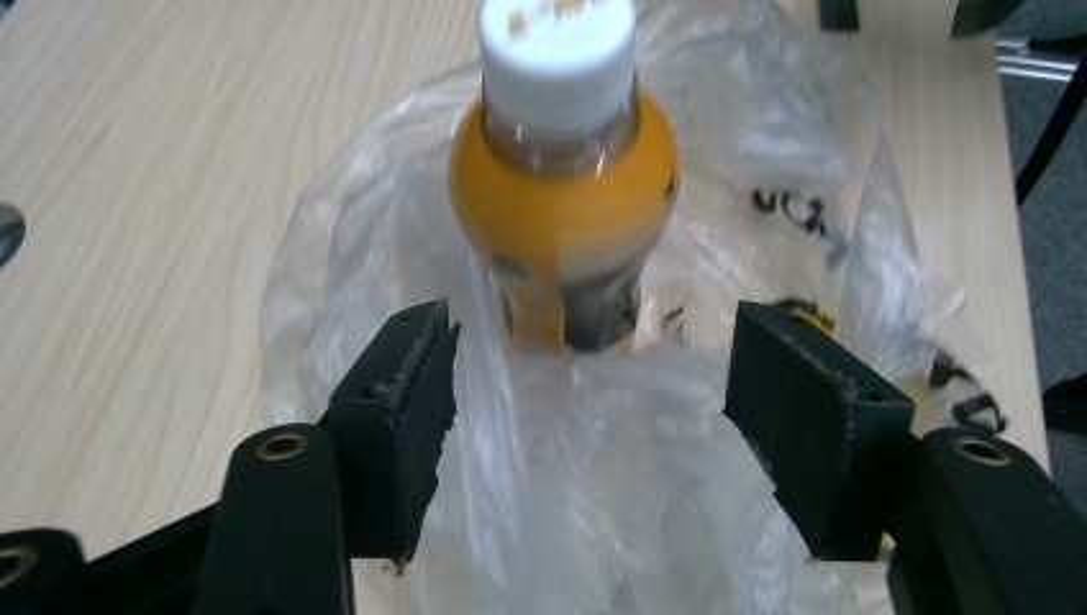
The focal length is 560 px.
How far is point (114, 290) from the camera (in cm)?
27.4
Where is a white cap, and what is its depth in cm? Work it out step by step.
Pixel: (557, 44)
Opposite edges: (483, 67), (631, 67)
Size in pixels = 631 - 483 = 148 px
Actual size ≈ 2.8 cm
Distance = focal length × actual size / size in pixels = 560 × 2.8 / 148 = 10.6 cm
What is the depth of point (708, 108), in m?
0.231
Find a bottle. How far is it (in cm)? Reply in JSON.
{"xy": [565, 160], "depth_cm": 11.6}
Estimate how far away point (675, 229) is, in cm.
26.6
